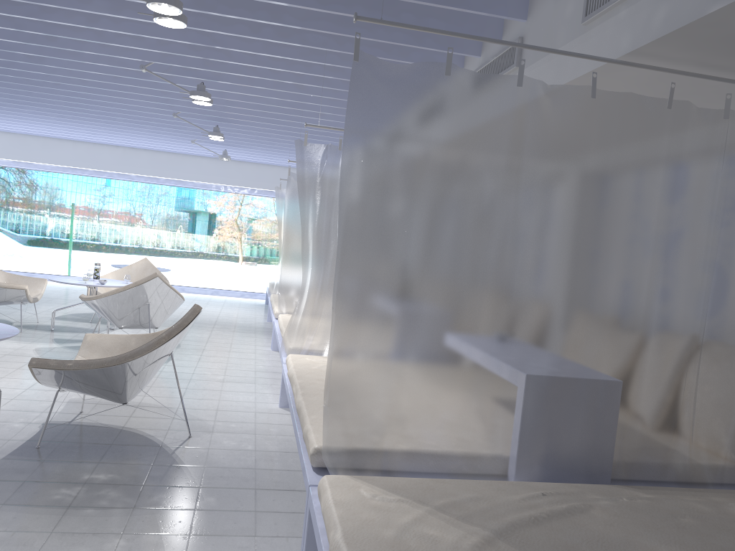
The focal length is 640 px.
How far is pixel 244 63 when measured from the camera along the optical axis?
190 inches

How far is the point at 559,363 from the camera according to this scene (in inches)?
95.0

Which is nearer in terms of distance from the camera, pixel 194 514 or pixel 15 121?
pixel 194 514

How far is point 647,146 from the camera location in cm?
244

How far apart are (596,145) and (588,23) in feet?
2.11

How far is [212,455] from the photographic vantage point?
11.0 feet

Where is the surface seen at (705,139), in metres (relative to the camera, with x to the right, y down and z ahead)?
(1.33, -0.54, 2.50)

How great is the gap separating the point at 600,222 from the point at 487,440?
0.94 metres

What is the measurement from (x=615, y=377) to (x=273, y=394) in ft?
9.43

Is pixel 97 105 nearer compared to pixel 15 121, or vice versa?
pixel 97 105

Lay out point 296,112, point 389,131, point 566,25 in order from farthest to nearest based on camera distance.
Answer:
point 296,112 > point 566,25 > point 389,131

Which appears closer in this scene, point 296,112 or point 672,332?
point 672,332

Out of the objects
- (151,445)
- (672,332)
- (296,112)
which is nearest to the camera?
(672,332)

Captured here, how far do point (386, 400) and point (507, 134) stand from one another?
107cm

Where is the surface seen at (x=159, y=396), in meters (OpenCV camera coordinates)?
(-1.44, 0.84, 4.40)

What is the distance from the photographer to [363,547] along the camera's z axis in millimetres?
1655

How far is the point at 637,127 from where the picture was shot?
2.44 metres

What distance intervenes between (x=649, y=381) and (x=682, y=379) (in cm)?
14

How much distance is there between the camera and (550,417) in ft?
7.98

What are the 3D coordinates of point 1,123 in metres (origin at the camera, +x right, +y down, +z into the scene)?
(-5.74, -2.38, 9.97)

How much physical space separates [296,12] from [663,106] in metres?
2.30

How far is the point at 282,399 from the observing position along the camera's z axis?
14.5 ft

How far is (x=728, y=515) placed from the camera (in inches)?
84.3
